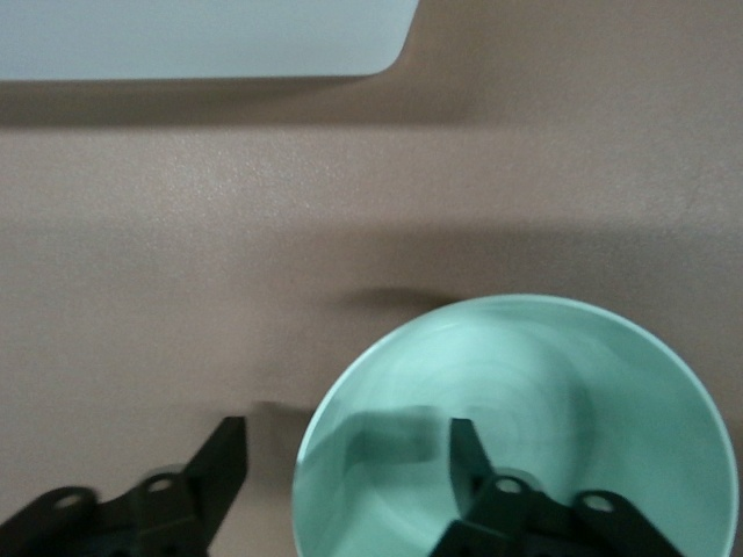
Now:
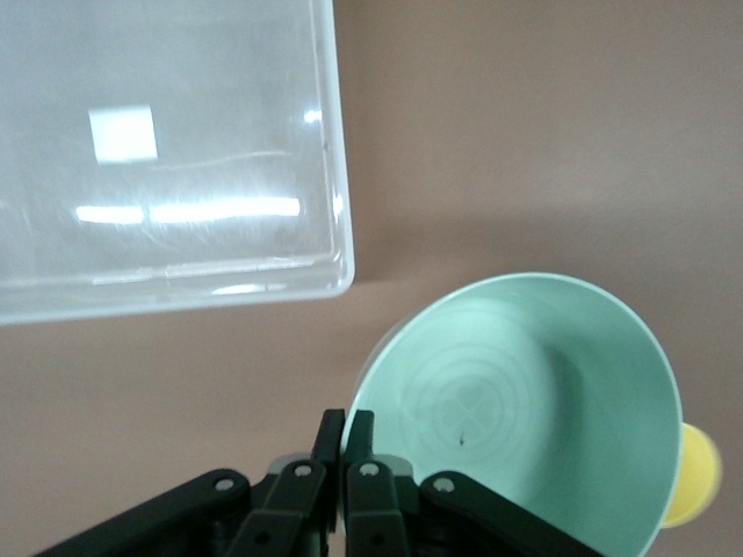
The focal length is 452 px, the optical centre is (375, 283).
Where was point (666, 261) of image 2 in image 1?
out of view
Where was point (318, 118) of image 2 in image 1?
out of view
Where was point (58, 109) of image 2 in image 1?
out of view
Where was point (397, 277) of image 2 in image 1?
[525, 119]
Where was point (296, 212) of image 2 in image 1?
out of view
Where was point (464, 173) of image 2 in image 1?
out of view
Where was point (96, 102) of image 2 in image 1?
out of view
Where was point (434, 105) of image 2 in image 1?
out of view
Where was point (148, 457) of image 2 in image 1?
out of view
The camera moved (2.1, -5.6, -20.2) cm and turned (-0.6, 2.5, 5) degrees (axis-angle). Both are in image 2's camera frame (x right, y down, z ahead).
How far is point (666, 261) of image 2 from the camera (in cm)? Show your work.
Same point in image 1: out of view, so can't triangulate
Depth by eye ≈ 36.0 cm
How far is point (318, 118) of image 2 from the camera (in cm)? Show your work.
Same point in image 1: out of view, so can't triangulate
Depth by eye ≈ 33.4 cm
